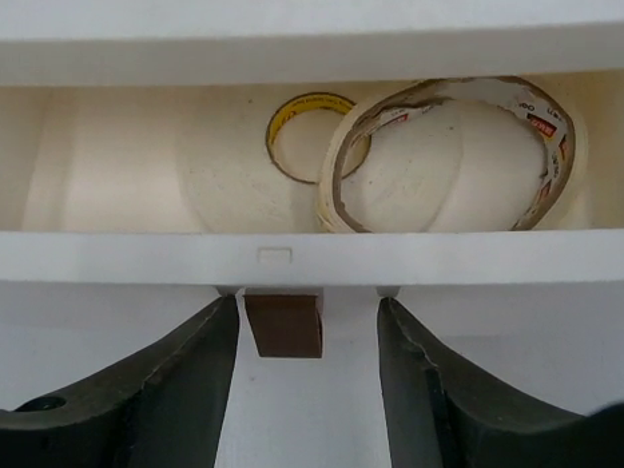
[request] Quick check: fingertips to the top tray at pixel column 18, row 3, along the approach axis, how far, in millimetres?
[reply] 53 mm
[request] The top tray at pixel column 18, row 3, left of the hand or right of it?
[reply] left
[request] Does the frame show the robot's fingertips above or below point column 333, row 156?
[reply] below
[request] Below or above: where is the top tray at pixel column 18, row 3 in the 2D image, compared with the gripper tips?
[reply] above
